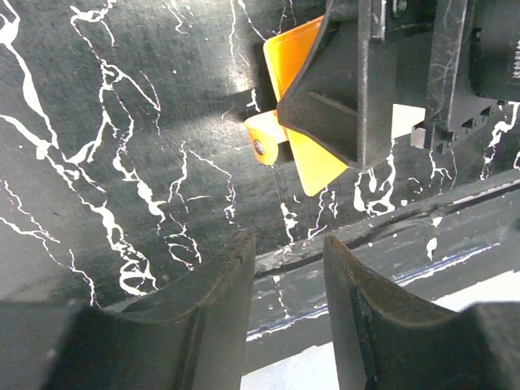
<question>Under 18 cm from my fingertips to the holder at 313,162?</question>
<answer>yes</answer>
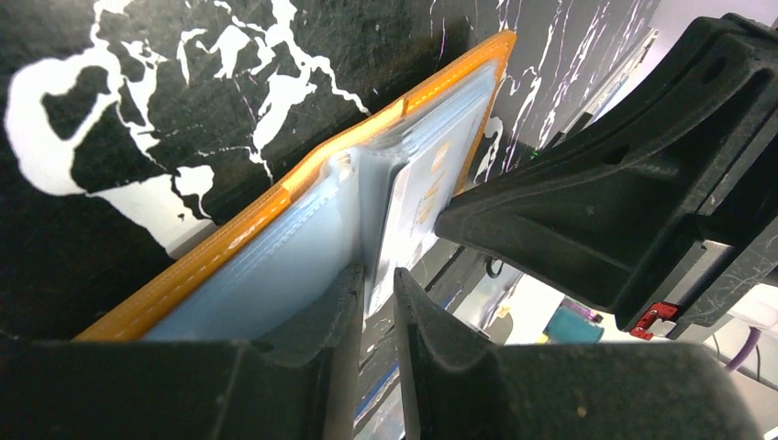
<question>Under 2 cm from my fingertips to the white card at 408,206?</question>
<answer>no</answer>
